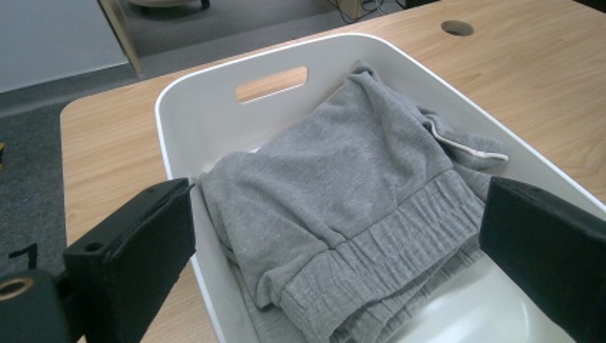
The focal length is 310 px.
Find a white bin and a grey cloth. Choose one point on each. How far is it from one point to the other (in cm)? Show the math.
White bin: at (478, 310), depth ~ 22.2 cm
Grey cloth: at (346, 209), depth ~ 21.5 cm
Difference across the image ~ 12.2 cm
Depth difference = 22.2 - 21.5 = 0.7 cm
Straight-line distance = sqrt(difference across the image**2 + depth difference**2) = sqrt(12.2**2 + 0.7**2) = 12.2 cm
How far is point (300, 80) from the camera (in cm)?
39.0
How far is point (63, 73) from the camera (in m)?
1.25
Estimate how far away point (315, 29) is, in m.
1.63
